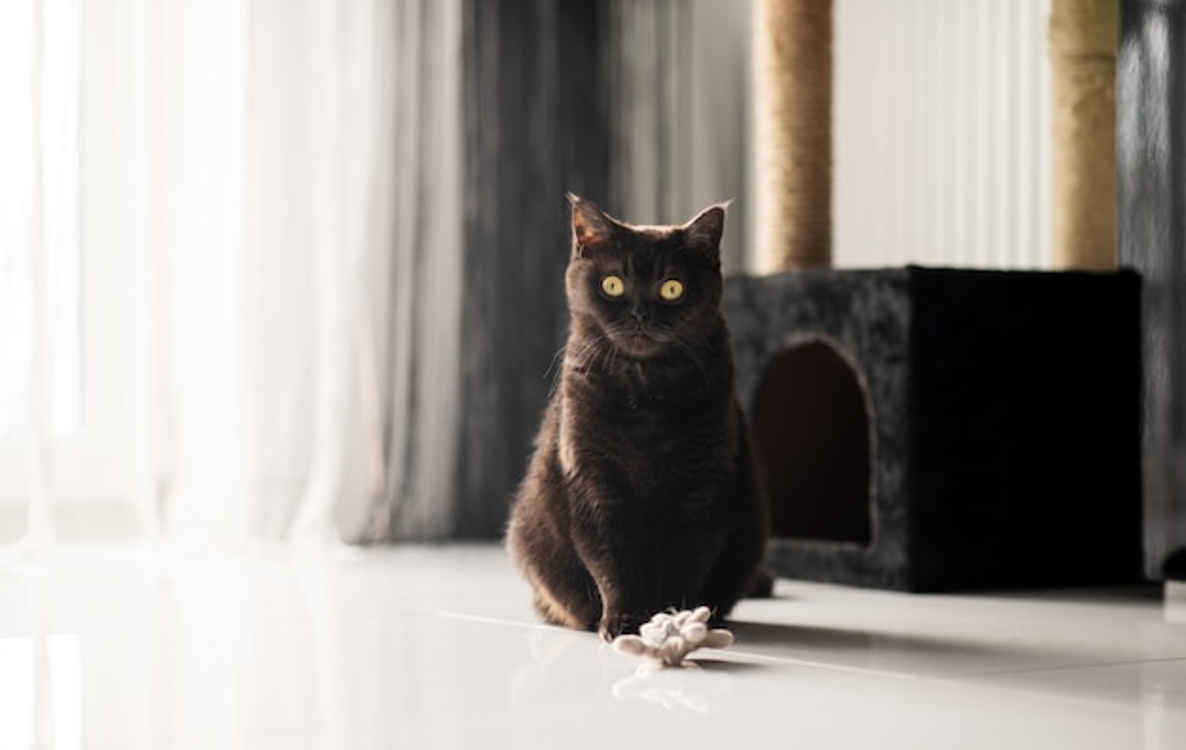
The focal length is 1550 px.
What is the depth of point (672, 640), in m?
1.503
